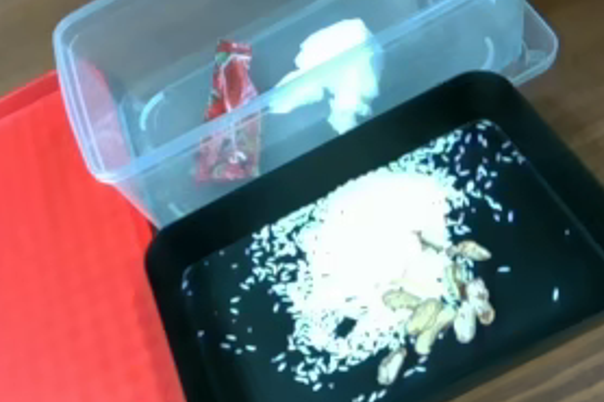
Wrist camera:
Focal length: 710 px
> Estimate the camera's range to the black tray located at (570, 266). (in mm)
413 mm
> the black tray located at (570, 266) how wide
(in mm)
182 mm
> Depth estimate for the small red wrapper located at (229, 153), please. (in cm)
45.8 cm
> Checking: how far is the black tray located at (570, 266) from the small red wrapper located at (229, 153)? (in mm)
218 mm
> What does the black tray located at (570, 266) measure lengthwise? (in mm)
270 mm
